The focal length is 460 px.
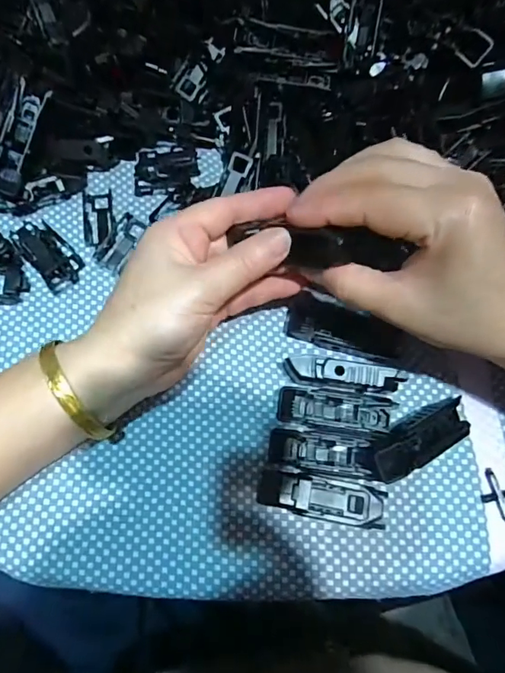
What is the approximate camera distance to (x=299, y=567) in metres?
0.241

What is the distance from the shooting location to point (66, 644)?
0.983ft

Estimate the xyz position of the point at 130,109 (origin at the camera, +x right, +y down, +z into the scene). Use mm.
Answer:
(-77, -142, 289)

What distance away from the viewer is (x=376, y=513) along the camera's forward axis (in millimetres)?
239

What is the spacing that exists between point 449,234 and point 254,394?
0.137 metres

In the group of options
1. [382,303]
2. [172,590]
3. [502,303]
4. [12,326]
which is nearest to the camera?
[502,303]

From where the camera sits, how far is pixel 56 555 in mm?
244

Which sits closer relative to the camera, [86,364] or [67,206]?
[86,364]

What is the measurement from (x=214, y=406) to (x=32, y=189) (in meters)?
0.181

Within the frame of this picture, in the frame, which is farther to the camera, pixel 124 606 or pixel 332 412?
pixel 124 606

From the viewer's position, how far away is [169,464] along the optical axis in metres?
0.257

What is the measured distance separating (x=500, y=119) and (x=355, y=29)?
10.8cm

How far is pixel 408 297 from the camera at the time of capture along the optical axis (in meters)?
0.205

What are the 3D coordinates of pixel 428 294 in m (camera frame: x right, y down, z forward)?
(0.076, -0.018, 0.198)

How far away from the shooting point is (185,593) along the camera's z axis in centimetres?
23.9

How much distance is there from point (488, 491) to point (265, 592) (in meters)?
0.132

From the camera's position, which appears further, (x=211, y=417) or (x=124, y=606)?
(x=124, y=606)

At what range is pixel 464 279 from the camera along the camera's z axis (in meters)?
0.190

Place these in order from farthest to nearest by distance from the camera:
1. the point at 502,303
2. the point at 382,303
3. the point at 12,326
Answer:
the point at 12,326
the point at 382,303
the point at 502,303

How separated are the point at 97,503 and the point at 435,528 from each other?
0.184m

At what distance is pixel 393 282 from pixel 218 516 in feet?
0.499

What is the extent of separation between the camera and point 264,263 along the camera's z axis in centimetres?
22.4

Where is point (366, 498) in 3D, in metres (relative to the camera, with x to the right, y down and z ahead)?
(0.059, 0.085, 0.240)
